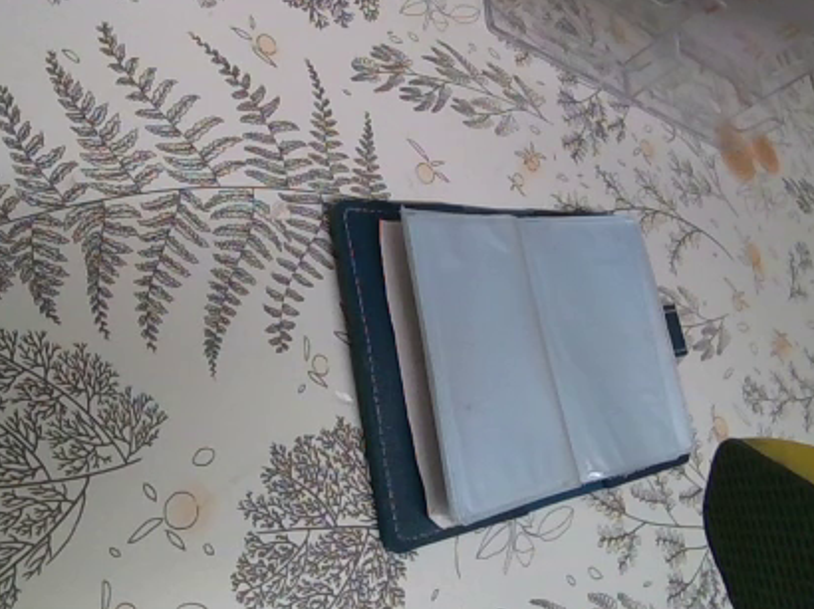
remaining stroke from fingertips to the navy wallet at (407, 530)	85 mm
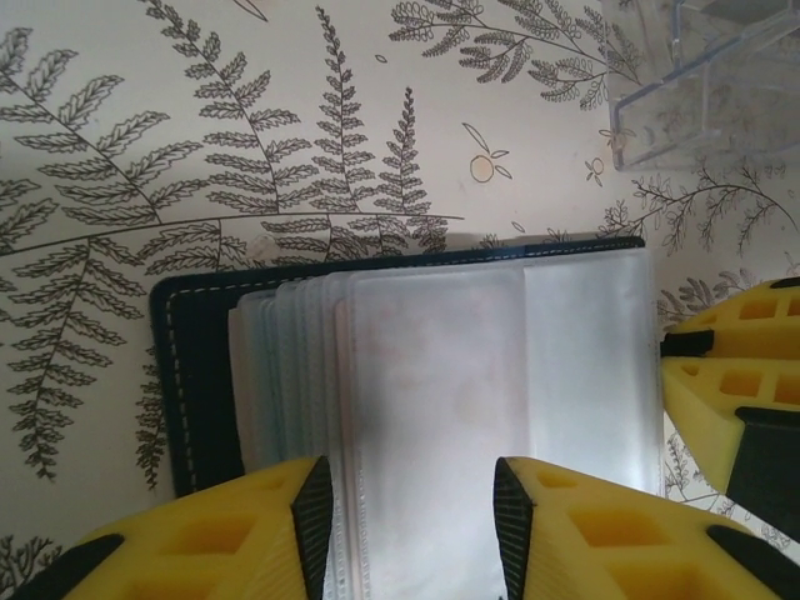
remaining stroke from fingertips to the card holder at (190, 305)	20 mm
